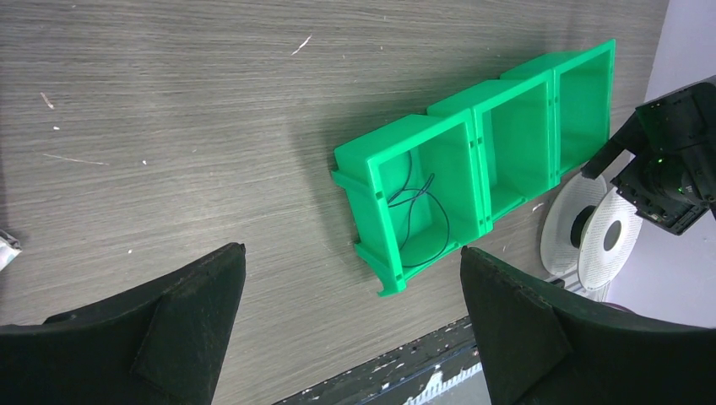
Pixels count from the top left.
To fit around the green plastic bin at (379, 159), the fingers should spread 0.139 meters.
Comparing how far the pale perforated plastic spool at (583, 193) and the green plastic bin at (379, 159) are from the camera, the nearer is the green plastic bin.
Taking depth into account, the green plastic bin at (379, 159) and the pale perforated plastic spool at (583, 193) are 0.511 meters apart.
